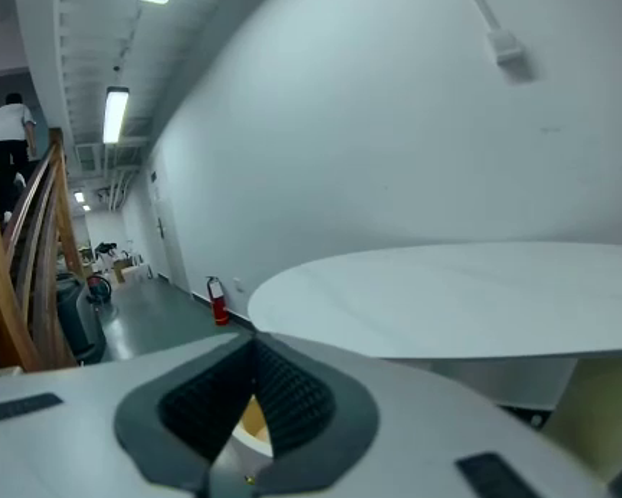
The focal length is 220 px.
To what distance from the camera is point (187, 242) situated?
2166mm

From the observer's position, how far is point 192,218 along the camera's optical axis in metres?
1.932

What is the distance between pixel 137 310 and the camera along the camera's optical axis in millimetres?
2323

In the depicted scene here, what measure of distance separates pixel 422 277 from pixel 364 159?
50.9cm

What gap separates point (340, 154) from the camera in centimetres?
87.5

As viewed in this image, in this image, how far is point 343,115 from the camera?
0.806 meters

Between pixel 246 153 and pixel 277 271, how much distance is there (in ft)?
2.488

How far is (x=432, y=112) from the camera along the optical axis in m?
0.629

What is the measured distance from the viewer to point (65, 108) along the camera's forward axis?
0.972 meters

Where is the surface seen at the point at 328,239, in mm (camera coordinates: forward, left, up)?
(1042, -86, 43)

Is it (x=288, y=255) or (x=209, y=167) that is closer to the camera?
(x=288, y=255)

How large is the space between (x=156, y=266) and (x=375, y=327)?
4.587 metres

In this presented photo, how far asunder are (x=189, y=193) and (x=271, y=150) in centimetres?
122.9

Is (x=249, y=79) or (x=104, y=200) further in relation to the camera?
(x=104, y=200)

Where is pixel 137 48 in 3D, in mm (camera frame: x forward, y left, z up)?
(953, 1335, 1662)

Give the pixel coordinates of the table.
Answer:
[487, 298]

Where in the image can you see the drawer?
(252, 423)

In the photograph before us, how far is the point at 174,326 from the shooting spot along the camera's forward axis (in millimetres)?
1925

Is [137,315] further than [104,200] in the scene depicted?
No
